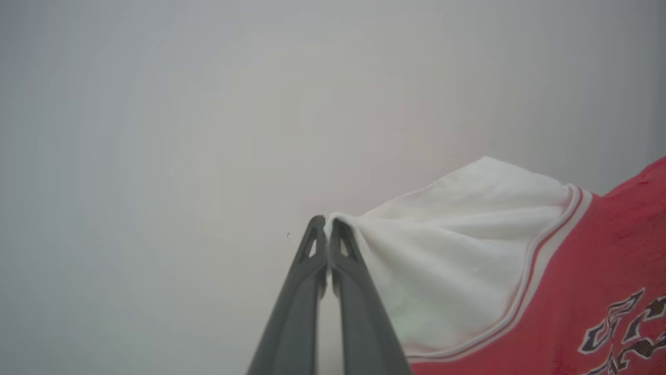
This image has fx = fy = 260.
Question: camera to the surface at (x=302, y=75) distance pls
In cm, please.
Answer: 33

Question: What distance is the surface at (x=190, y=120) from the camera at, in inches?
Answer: 12

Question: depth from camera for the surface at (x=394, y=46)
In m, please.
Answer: 0.34

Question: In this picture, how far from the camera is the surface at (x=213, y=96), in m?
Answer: 0.32

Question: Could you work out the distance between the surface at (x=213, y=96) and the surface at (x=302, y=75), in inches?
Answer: 4

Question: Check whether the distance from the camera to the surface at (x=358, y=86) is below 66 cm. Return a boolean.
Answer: true

